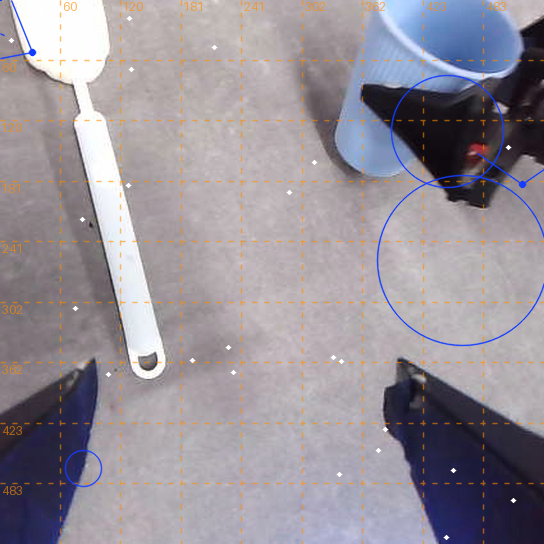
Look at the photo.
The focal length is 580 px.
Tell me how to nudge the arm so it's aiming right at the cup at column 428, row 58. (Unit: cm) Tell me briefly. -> Adjust 9.6 cm to the right and 6.5 cm up.
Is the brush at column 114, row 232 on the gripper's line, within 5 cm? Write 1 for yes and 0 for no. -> 0
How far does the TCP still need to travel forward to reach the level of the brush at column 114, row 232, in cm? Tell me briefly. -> Close to 20.7 cm.
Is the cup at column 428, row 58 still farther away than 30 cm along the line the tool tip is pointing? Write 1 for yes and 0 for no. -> 0
